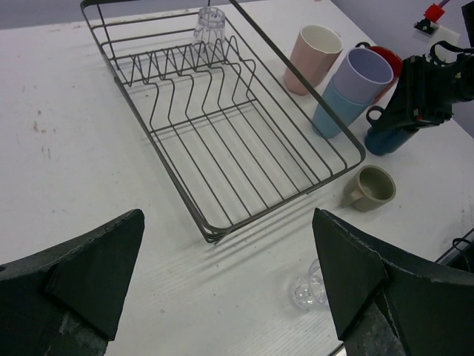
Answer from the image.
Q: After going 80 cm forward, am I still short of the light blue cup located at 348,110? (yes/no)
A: no
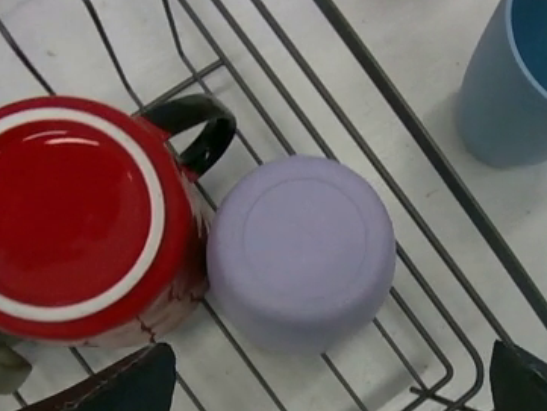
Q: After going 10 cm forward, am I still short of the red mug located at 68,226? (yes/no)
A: no
